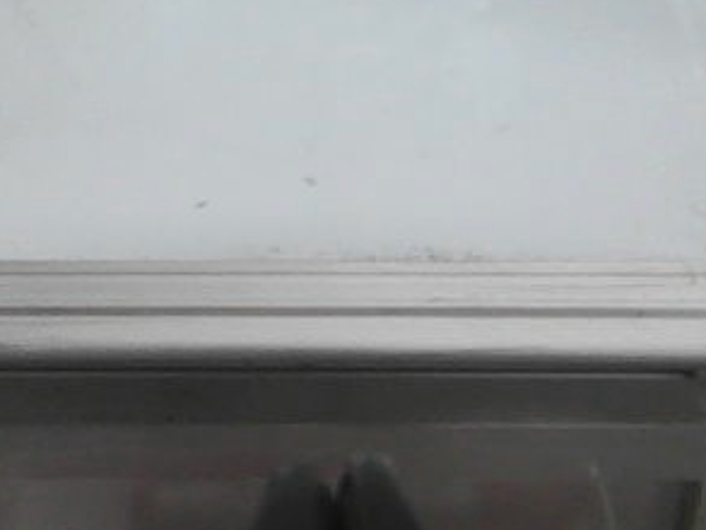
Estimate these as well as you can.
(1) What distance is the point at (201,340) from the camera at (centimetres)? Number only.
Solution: 22.4
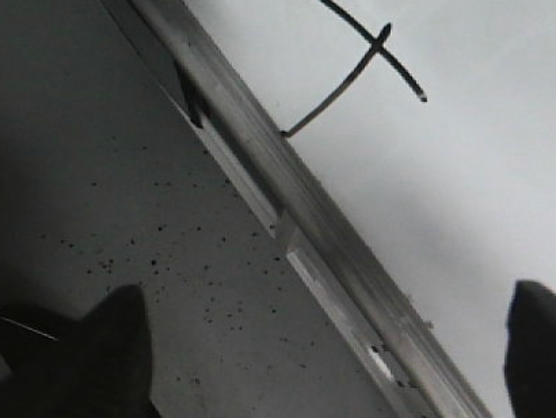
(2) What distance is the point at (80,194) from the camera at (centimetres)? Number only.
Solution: 116.0
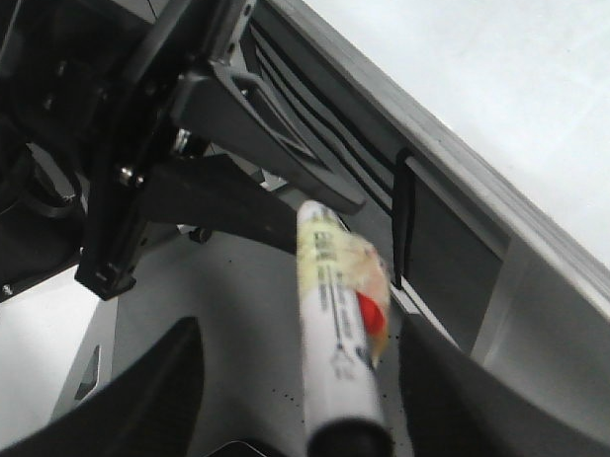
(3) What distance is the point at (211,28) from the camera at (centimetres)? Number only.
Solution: 17.2
